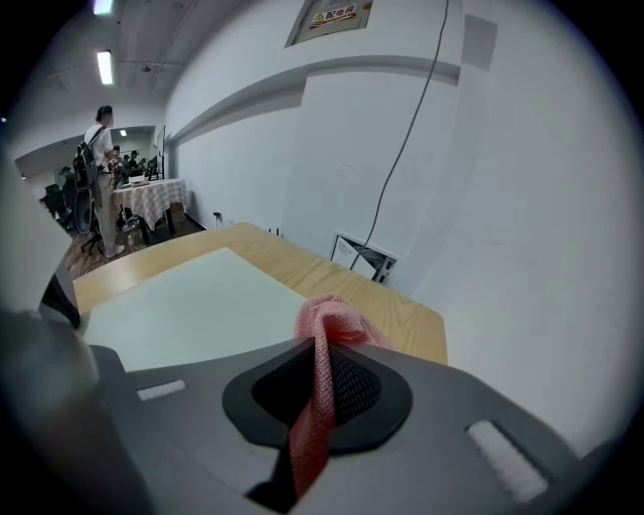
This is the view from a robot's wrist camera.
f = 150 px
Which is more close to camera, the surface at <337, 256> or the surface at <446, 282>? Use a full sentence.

Looking at the surface at <337, 256> and the surface at <446, 282>, what sits nearer the lens is the surface at <446, 282>.

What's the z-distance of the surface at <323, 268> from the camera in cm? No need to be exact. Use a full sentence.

From the look of it, the surface at <323, 268> is 32 cm from the camera.

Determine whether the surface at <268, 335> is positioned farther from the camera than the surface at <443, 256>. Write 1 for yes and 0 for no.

0

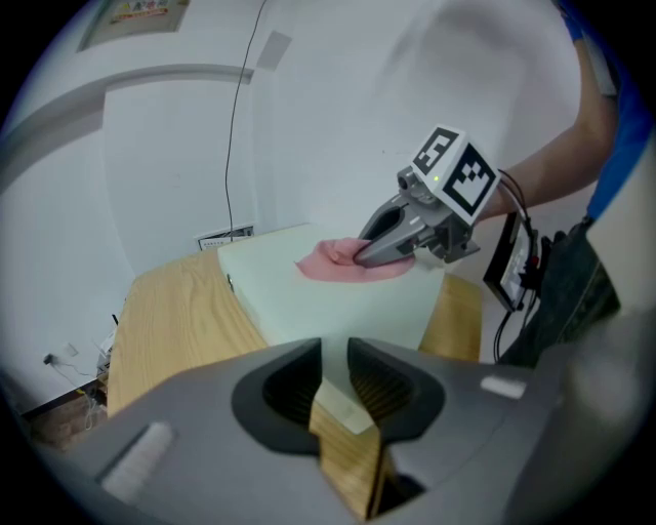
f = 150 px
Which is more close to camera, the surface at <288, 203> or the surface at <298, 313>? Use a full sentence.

Looking at the surface at <288, 203> and the surface at <298, 313>, what sits nearer the lens is the surface at <298, 313>.

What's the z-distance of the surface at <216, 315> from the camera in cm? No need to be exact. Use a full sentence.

From the look of it, the surface at <216, 315> is 20 cm from the camera.

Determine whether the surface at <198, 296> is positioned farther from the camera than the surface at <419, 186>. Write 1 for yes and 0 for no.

1

